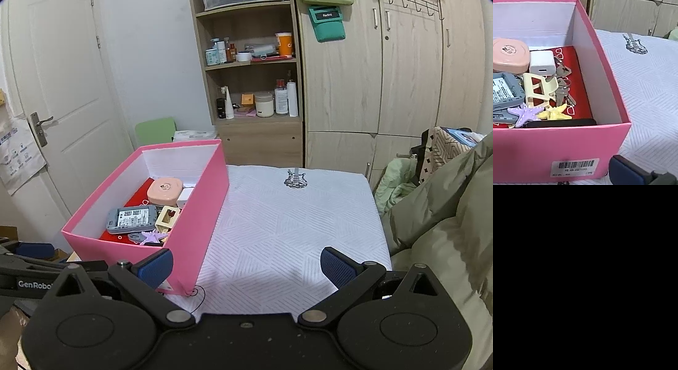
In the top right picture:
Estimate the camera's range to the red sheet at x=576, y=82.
~40.4 cm
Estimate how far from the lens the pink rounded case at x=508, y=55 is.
~38.9 cm
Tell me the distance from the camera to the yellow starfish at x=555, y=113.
~33.6 cm
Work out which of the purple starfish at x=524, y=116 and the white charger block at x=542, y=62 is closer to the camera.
the purple starfish
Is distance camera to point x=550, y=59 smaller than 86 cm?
yes
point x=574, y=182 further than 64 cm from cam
no
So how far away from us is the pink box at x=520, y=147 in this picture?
~21.5 cm
